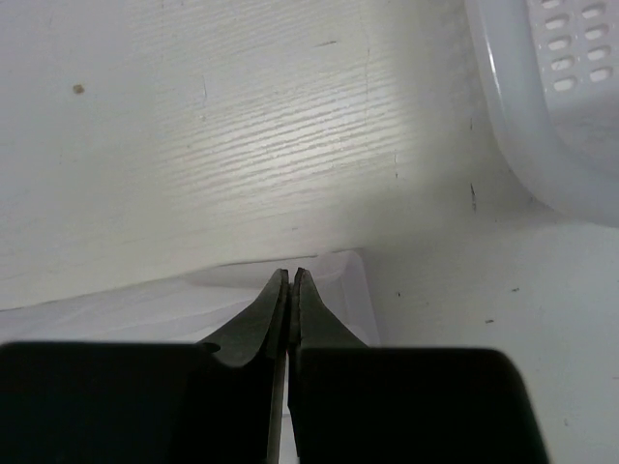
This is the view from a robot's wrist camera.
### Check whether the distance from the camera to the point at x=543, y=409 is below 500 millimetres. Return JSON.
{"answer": true}

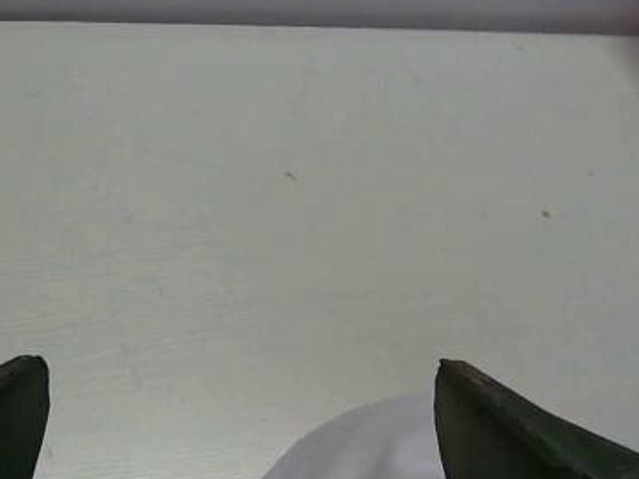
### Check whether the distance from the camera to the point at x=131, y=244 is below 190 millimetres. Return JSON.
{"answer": false}

